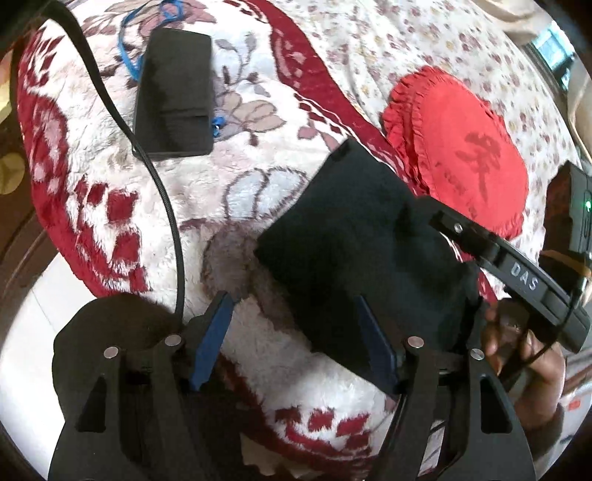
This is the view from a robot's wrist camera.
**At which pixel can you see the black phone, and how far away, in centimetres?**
(174, 96), 15 cm

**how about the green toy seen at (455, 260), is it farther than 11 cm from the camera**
can't see any green toy

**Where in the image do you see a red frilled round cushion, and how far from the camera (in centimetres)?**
(463, 155), 30 cm

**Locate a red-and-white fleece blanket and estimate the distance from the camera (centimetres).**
(259, 192), 18 cm

